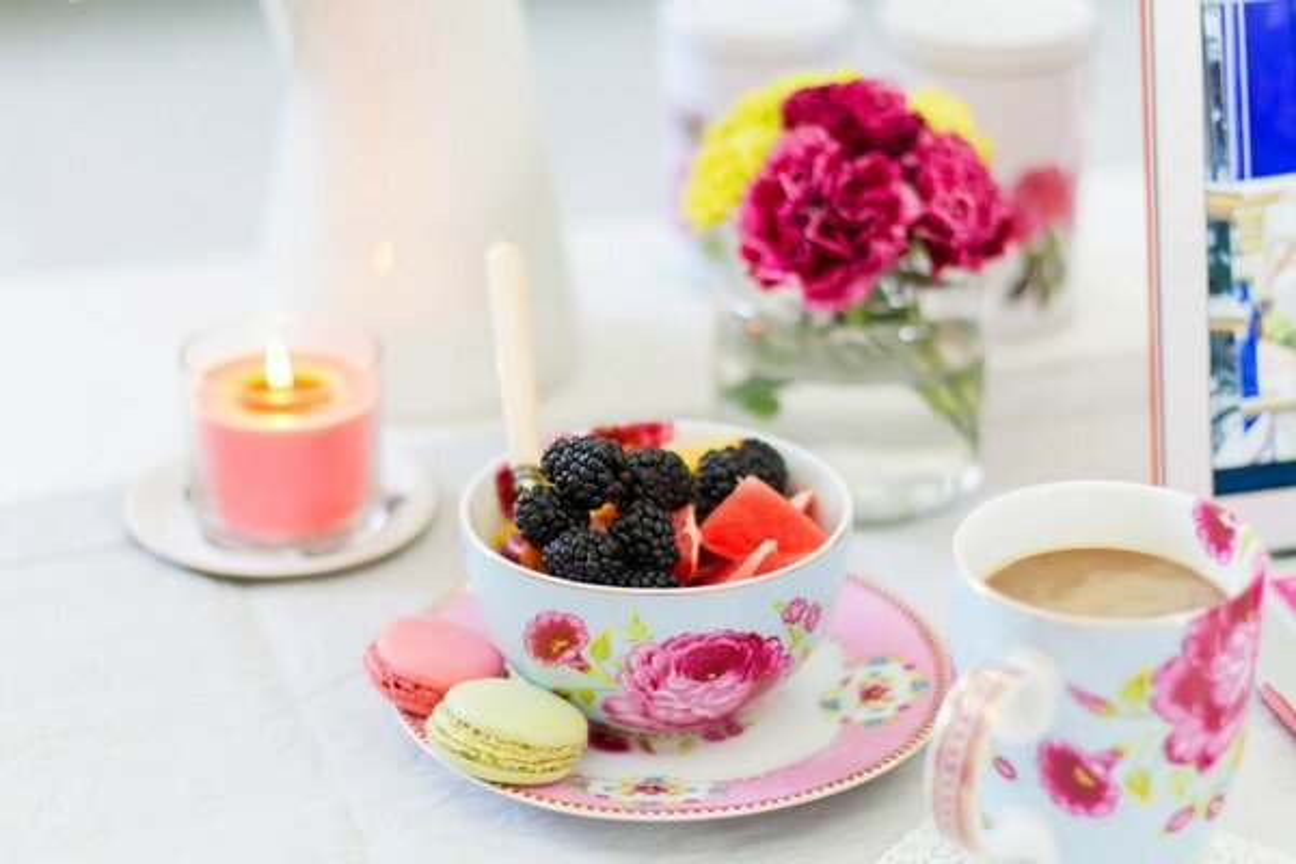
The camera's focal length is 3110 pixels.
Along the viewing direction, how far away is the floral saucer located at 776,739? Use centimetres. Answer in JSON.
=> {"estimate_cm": 99.5}
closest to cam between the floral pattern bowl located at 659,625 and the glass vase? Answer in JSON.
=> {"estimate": "floral pattern bowl"}
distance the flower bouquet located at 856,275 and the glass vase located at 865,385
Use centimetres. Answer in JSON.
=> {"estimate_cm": 6.3}
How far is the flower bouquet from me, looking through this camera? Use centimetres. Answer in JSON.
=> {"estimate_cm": 110.6}
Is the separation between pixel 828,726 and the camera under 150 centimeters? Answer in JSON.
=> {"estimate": true}
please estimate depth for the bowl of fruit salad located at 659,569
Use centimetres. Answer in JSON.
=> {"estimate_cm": 97.0}
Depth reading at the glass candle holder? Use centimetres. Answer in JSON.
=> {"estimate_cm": 111.4}
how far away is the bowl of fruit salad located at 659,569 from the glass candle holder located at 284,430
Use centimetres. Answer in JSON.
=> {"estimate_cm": 20.2}
